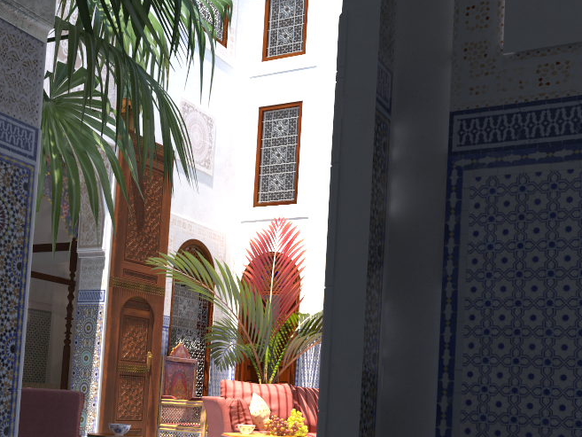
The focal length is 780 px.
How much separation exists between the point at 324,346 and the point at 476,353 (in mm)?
353

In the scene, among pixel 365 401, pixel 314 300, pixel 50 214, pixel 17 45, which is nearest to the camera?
pixel 365 401

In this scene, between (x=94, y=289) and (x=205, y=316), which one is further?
(x=205, y=316)

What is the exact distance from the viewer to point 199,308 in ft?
23.3

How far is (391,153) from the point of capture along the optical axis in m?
1.76

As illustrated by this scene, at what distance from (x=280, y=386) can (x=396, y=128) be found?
4163 mm

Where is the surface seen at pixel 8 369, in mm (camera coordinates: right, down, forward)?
(-781, 413, 2105)

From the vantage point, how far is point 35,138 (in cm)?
228

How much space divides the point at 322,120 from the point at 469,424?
595 cm

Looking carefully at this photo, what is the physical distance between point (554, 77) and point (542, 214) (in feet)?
0.91

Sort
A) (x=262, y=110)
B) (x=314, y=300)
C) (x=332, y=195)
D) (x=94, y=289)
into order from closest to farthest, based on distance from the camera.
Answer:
(x=332, y=195) → (x=94, y=289) → (x=314, y=300) → (x=262, y=110)

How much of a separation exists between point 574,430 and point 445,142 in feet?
2.16

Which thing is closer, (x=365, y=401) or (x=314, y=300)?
(x=365, y=401)

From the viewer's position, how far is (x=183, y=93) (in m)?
6.92

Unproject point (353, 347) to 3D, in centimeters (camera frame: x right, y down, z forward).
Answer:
(11, 23, 137)

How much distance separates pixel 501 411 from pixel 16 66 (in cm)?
161

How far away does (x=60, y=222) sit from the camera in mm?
9282

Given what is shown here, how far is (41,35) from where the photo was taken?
7.65 ft

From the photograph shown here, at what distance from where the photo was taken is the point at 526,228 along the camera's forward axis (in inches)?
61.7

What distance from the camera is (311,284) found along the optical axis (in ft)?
22.9

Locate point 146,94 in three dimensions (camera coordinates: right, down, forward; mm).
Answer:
(-487, -410, 2724)

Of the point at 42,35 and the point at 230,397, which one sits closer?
the point at 42,35

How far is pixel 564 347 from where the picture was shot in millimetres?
1475
